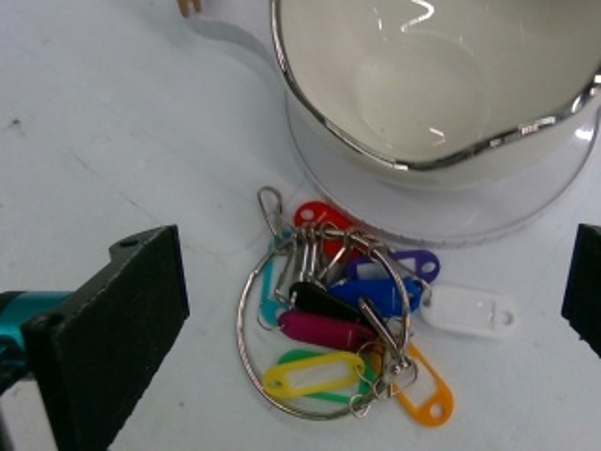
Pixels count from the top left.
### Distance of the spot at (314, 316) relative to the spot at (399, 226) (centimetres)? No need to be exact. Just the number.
6

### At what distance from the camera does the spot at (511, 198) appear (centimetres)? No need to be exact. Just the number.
19

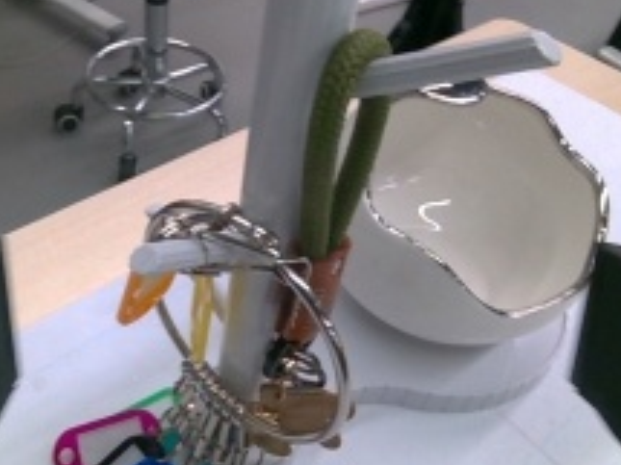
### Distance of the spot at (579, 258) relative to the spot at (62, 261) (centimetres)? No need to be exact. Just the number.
27

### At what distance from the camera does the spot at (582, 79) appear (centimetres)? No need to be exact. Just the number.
62

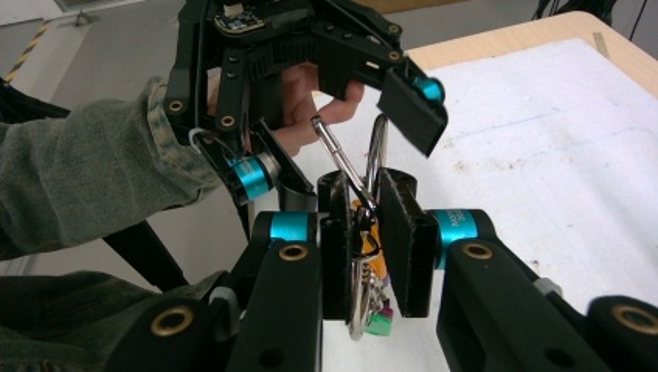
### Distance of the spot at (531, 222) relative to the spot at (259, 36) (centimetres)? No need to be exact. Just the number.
31

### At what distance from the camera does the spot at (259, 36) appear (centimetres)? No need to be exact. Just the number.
16

